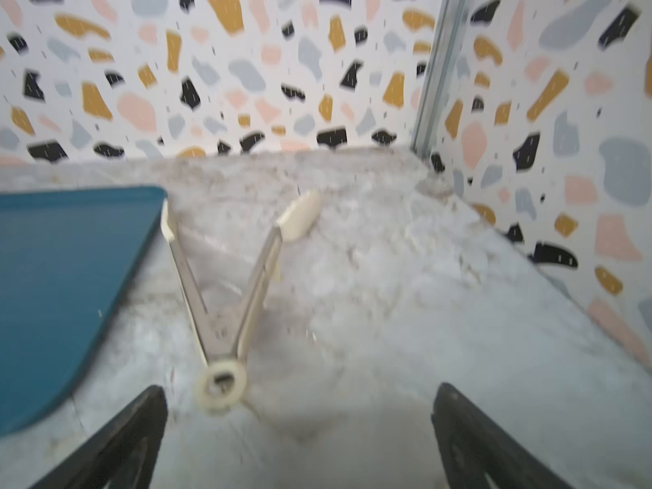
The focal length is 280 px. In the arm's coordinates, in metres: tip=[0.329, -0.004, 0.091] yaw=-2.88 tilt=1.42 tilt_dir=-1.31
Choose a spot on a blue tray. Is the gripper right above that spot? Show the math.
Blue tray: at (25, 262)
Spot straight below the gripper: (298, 480)
Gap right in the image ≈ -0.251 m
Gap up in the image ≈ 0.150 m
Image right, in the arm's axes = (cos(yaw), sin(yaw)) = (cos(-2.88), sin(-2.88)) = (-0.966, -0.259)
Image up, in the arm's axes = (-sin(yaw), cos(yaw)) = (0.259, -0.966)
Move = gap right * image right + gap up * image up = -0.251 * (-0.966, -0.259) + 0.150 * (0.259, -0.966) = (0.281, -0.080) m
New position = tip + move = (0.329, -0.004) + (0.281, -0.080) = (0.610, -0.084) m
Length of the move = sqrt(0.281^2 + (-0.080)^2) = 0.292 m
Lined up (within 0.02 m)? 0.292 >= 0.02, so no
